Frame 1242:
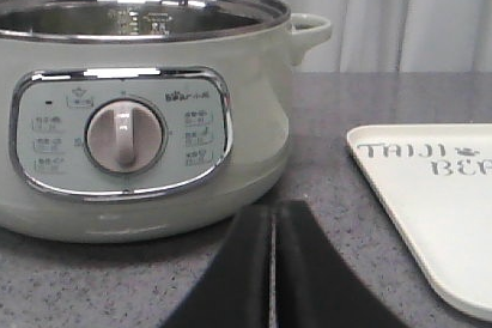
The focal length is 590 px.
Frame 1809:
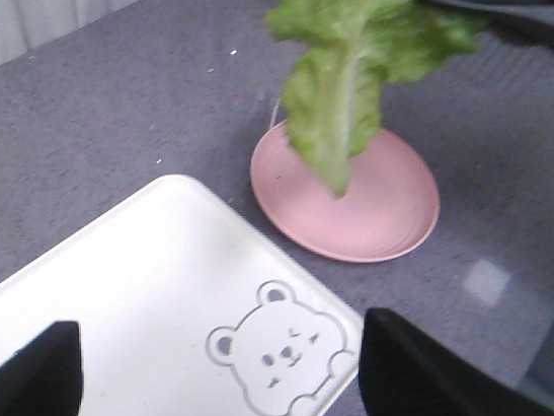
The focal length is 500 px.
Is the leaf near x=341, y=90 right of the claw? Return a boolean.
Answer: true
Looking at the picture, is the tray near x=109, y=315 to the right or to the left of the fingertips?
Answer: left
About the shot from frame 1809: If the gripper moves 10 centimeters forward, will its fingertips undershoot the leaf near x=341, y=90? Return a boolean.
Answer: true
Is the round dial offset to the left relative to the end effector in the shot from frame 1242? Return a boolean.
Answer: true
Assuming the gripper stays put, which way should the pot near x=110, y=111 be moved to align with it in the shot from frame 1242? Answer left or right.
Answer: right
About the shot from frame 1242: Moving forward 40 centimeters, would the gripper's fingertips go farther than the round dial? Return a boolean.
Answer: true
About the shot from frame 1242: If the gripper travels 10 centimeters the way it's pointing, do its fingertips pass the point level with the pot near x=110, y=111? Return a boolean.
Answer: false
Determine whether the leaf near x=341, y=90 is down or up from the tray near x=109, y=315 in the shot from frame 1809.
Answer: up
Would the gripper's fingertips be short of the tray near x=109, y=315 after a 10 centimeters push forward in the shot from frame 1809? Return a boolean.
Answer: true
